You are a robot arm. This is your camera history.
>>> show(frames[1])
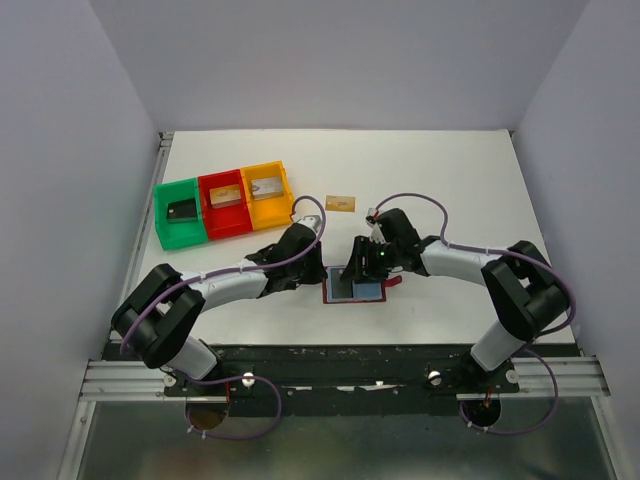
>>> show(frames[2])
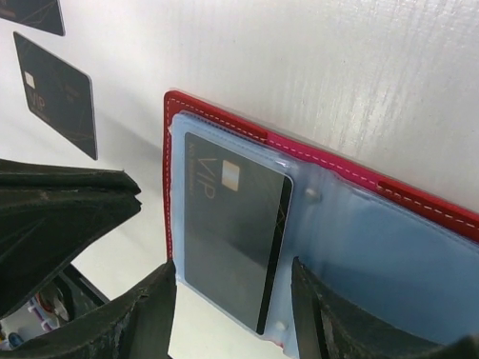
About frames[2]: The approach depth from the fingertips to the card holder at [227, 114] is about 0.04 meters.
